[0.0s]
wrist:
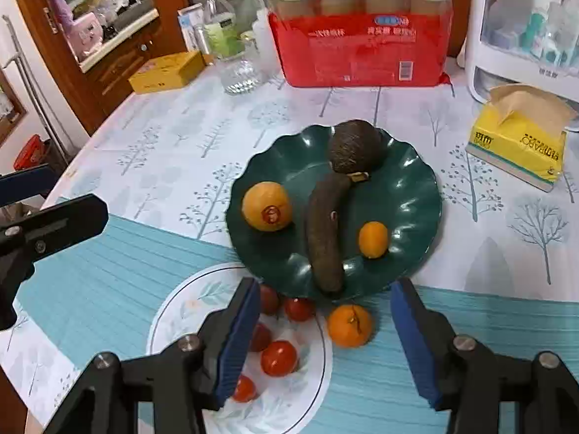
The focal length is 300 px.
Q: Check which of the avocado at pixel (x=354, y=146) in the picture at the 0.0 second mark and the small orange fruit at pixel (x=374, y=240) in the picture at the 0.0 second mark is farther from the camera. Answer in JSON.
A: {"estimate": "avocado"}
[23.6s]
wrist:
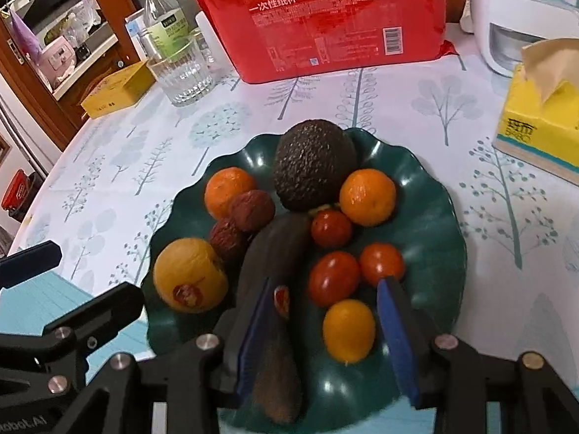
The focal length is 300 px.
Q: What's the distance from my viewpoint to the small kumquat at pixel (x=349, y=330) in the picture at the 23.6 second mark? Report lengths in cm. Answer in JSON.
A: {"estimate_cm": 15.7}
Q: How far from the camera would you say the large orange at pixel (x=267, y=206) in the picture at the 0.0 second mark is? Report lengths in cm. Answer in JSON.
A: {"estimate_cm": 30.6}
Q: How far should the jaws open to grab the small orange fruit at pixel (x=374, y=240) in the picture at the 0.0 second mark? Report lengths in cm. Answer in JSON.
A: {"estimate_cm": 3.1}
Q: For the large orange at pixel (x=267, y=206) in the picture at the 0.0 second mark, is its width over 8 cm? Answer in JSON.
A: {"estimate": false}
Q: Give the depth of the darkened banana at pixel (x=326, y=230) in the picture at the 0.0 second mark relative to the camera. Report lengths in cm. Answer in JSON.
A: {"estimate_cm": 29.3}
